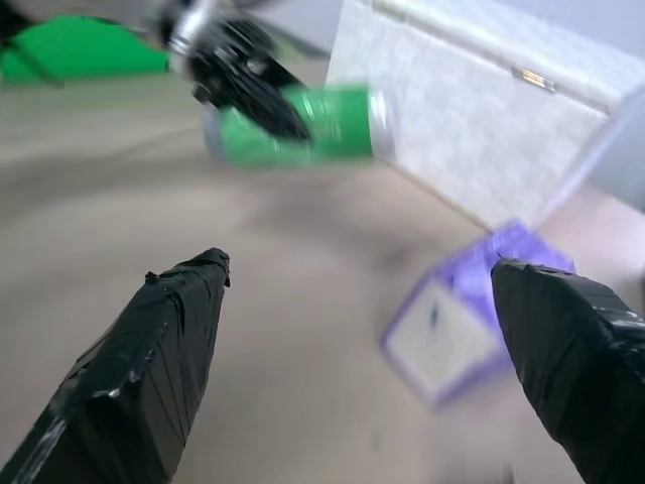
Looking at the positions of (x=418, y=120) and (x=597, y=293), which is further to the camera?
(x=418, y=120)

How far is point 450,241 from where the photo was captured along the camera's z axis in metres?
0.396

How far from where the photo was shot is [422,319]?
24.0 cm

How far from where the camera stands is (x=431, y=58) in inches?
15.36

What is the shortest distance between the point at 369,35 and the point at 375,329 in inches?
12.53

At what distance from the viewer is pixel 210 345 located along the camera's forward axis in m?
0.091

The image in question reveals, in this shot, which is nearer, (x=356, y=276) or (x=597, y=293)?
(x=597, y=293)

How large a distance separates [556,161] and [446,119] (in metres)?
0.111

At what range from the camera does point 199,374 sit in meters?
0.082

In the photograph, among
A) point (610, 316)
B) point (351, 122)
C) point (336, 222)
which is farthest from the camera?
point (336, 222)

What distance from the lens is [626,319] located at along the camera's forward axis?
64 mm

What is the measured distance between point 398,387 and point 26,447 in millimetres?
228

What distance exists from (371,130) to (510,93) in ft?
0.562

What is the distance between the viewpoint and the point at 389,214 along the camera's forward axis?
1.335 feet

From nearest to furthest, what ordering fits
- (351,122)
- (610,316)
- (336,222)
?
(610,316) → (351,122) → (336,222)

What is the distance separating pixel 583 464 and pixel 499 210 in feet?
1.228

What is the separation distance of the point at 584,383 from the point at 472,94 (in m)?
0.367

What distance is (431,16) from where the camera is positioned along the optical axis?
37.4cm

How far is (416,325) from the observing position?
246mm

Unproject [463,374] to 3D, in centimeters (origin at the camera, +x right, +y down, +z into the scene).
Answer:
(8.6, 7.9, 23.4)

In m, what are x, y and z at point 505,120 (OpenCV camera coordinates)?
(0.174, -0.112, 0.366)

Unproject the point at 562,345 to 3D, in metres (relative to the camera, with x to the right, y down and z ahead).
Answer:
(0.045, 0.019, 0.072)

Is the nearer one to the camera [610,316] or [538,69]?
[610,316]
